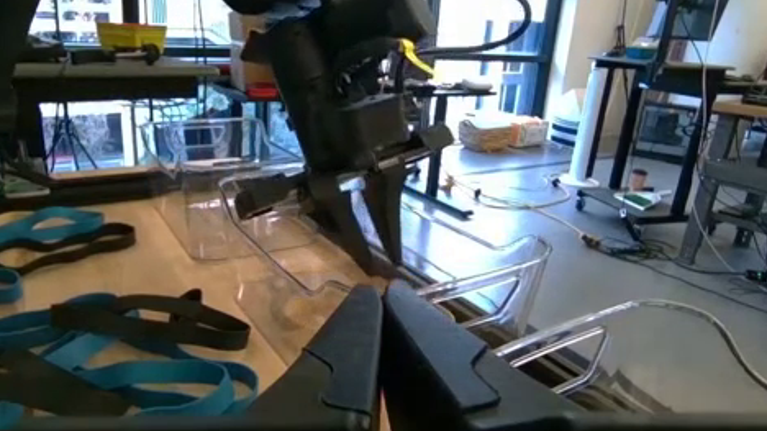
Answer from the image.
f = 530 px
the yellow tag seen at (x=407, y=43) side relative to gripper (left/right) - right
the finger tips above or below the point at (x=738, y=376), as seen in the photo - above
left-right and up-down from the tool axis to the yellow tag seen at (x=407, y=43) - right by 4.3 centimetres; up by 3.5 centimetres
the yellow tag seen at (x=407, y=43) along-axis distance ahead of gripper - 31.8 centimetres
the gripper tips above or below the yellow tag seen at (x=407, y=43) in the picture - below
